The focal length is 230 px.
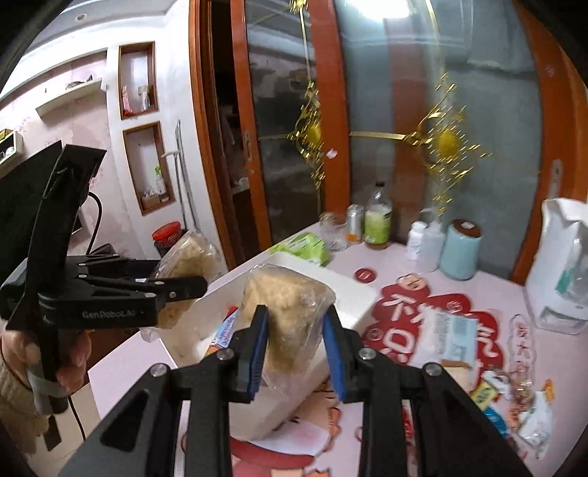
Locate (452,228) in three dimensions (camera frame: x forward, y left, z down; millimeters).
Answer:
(458, -391, -61)

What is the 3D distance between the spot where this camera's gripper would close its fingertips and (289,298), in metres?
0.019

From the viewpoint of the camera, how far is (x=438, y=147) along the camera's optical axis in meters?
0.461

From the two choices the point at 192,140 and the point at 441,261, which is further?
the point at 192,140

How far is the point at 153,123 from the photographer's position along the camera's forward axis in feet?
3.695

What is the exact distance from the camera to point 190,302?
0.178 meters

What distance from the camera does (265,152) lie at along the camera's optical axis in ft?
2.985

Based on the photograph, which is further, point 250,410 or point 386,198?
point 386,198

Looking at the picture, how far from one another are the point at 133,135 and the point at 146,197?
0.474 m

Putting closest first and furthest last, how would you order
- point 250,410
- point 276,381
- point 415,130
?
point 276,381 → point 250,410 → point 415,130

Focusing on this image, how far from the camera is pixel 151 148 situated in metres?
1.231

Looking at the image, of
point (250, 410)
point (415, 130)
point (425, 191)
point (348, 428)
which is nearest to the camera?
point (250, 410)

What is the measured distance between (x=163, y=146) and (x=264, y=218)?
97.4cm

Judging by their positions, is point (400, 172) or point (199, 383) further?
point (400, 172)

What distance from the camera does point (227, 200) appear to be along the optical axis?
1263 mm

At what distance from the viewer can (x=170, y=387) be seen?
0.061 metres

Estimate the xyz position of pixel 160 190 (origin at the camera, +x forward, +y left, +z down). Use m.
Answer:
(1.380, 0.975, -0.450)

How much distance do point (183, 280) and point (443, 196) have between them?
2.113 feet

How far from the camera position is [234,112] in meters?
1.171

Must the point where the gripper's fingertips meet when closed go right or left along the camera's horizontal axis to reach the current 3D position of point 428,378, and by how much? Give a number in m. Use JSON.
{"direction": "right", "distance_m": 0.046}

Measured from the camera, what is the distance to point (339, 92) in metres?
0.538

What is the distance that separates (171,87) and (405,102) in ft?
4.622

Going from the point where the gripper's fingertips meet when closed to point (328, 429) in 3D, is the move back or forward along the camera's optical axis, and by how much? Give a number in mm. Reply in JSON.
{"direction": "forward", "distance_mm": 115}

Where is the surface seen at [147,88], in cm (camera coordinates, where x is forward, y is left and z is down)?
(98.3, 101.3, -113.2)

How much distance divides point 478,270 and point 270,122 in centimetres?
91.9

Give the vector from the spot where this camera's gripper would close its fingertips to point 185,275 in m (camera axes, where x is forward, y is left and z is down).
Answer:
(0.038, 0.090, -0.018)

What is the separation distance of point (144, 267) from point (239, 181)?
125.0cm
